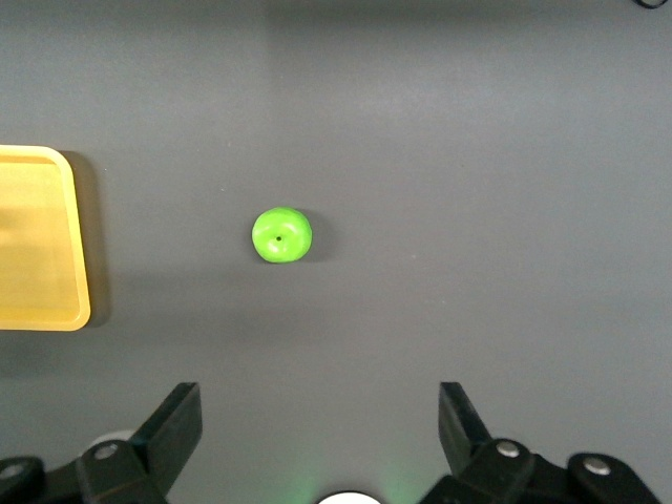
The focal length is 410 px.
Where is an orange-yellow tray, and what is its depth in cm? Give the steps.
Pixel: (43, 275)
Edge pixels: (45, 147), (45, 330)
Apparent size = 330 - 147 = 183 px
Real size ~ 27.0 cm
Depth = focal length * real size / apparent size = 410 * 27.0 / 183 = 60.5 cm
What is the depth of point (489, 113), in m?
0.550
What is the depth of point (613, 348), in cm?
64.2
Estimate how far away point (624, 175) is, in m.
0.572
